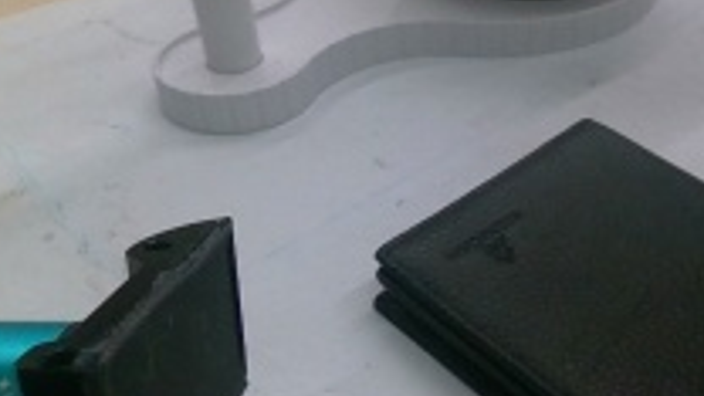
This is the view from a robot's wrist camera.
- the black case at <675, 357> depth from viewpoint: 0.159 metres.
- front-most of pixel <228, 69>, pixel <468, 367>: Pixel <468, 367>.
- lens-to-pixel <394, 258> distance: 0.191 metres.
